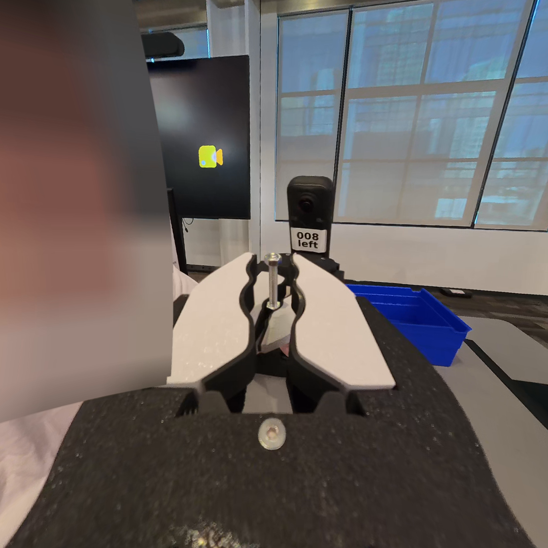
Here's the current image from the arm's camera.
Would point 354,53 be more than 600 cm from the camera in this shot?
No.
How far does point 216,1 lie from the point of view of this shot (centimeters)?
213.2 cm.
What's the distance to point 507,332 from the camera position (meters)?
0.628 m.
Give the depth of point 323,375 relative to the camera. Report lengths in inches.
2.6 in.
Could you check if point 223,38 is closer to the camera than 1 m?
No.
